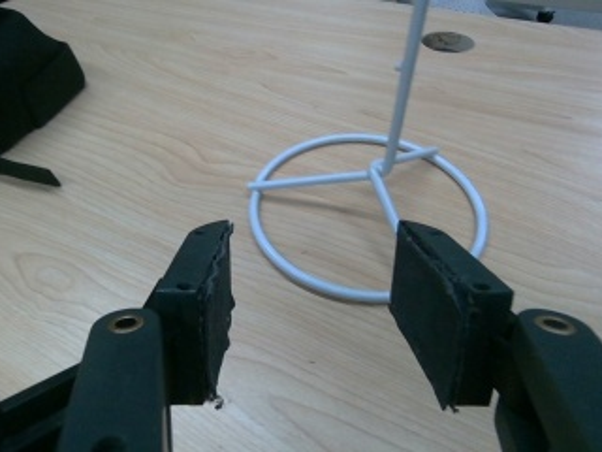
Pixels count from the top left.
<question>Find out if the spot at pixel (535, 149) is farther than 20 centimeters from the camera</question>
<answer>Yes</answer>
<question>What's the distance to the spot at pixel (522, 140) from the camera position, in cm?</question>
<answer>28.8 centimeters</answer>
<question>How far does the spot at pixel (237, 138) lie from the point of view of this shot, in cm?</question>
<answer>29.4 centimeters</answer>
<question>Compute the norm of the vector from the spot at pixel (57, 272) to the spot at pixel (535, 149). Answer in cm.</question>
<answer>30.4 centimeters</answer>
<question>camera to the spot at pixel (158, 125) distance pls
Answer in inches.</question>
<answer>12.1 inches</answer>
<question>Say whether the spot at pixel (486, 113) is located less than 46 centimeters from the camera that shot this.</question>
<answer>Yes</answer>
